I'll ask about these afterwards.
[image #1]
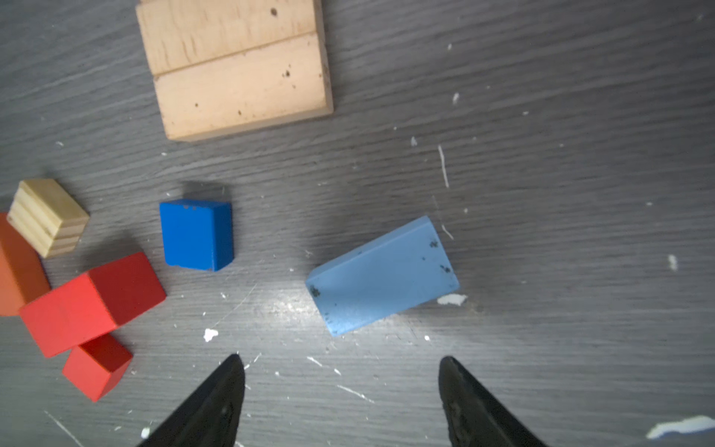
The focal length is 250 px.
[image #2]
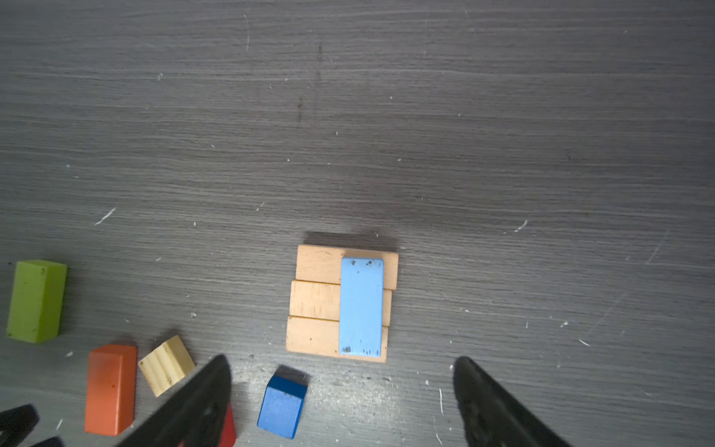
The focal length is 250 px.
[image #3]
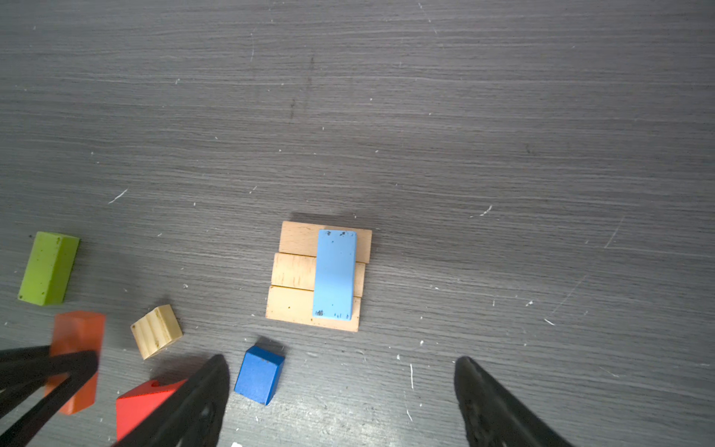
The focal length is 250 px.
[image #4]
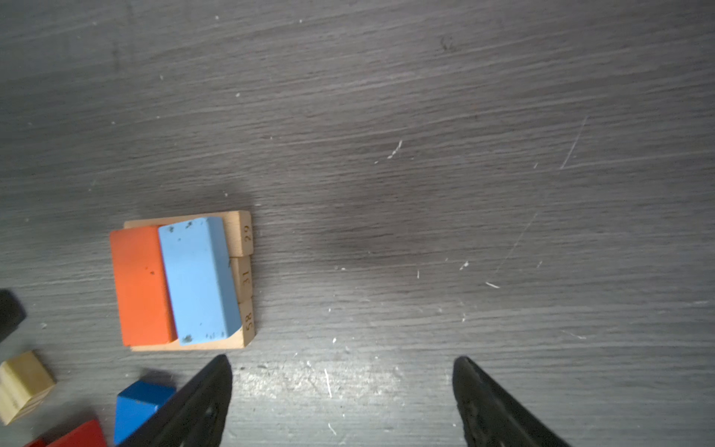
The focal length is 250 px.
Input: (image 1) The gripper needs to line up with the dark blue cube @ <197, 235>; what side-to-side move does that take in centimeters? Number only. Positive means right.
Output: -6.8
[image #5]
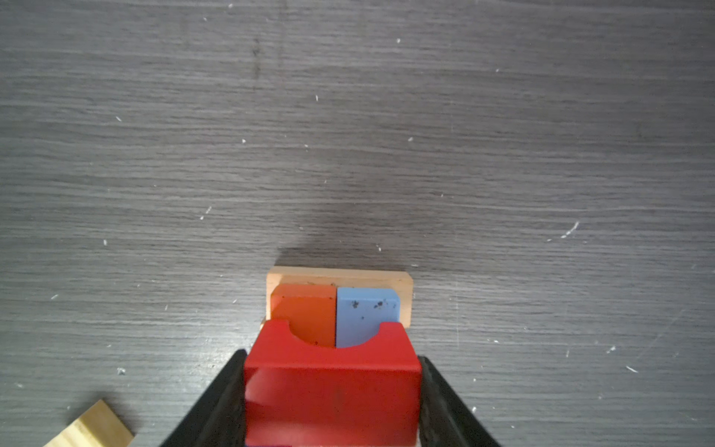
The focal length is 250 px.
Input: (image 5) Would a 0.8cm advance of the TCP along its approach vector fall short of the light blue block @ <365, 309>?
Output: yes
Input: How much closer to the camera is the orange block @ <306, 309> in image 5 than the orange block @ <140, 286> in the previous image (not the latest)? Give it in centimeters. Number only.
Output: 2.8
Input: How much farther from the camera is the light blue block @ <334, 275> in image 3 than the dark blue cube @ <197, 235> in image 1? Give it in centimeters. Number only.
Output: 6.5
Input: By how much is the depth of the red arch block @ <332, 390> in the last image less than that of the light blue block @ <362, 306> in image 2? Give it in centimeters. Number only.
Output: 8.9
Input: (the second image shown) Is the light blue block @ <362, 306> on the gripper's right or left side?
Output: right
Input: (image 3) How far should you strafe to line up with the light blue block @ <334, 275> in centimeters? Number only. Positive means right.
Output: -0.6
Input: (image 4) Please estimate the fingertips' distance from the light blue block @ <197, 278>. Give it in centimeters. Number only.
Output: 8.8
